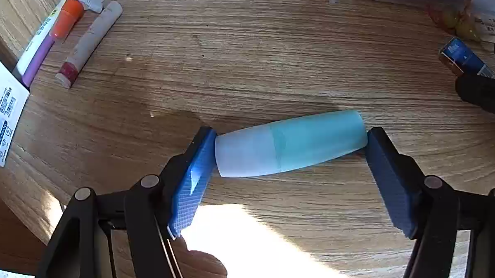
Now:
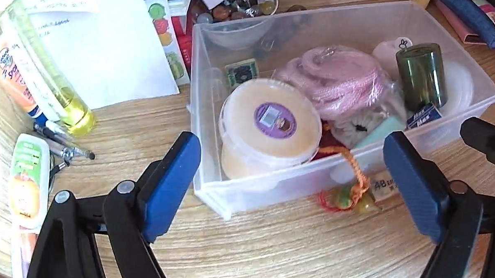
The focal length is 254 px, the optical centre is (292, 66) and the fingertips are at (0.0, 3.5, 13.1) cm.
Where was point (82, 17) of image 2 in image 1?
out of view
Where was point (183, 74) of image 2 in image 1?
out of view
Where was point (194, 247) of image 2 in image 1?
[286, 18]
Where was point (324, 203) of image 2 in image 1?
[431, 15]
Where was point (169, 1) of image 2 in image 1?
out of view
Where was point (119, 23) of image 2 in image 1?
out of view
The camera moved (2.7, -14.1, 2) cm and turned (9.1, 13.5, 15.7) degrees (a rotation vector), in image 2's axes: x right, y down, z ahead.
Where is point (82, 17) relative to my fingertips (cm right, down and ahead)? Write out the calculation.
Same point in image 1: out of view, so can't triangulate
Depth by eye ≈ 17.4 cm
Right of the camera ≈ -19.7 cm
Down from the camera ≈ -4.6 cm
From the fingertips = (right, down, depth) − fingertips = (-19.7, -4.6, 17.4) − (0.0, 3.5, 13.1) = (-19.7, -8.1, 4.3) cm
If I closed now, would that point be between the fingertips? no
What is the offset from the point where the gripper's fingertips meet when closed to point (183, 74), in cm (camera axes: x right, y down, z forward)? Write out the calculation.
Same point in image 1: out of view, so can't triangulate
Depth by eye ≈ 27.0 cm
Right of the camera ≈ -12.5 cm
Down from the camera ≈ 0.9 cm
From the fingertips = (right, down, depth) − fingertips = (-12.5, 0.9, 27.0) − (0.0, 3.5, 13.1) = (-12.5, -2.6, 13.9) cm
If I closed now, would that point be between the fingertips? no
